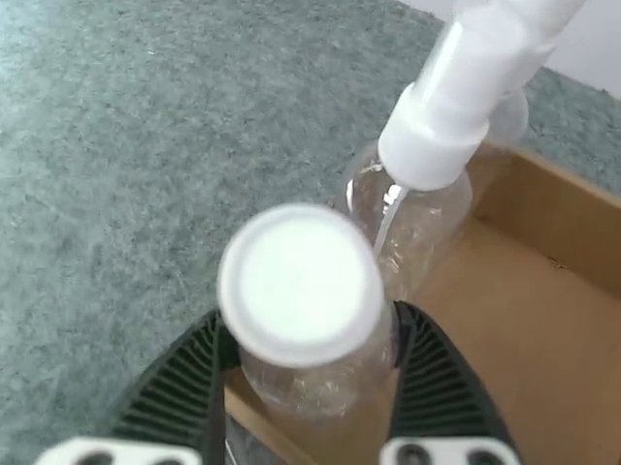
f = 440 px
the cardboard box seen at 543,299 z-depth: 9.5in
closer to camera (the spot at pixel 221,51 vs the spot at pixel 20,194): the spot at pixel 20,194
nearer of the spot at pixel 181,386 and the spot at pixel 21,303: the spot at pixel 181,386
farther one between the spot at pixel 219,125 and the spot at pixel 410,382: the spot at pixel 219,125
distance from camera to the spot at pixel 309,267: 3.6in
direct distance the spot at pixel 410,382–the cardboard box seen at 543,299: 7.1in
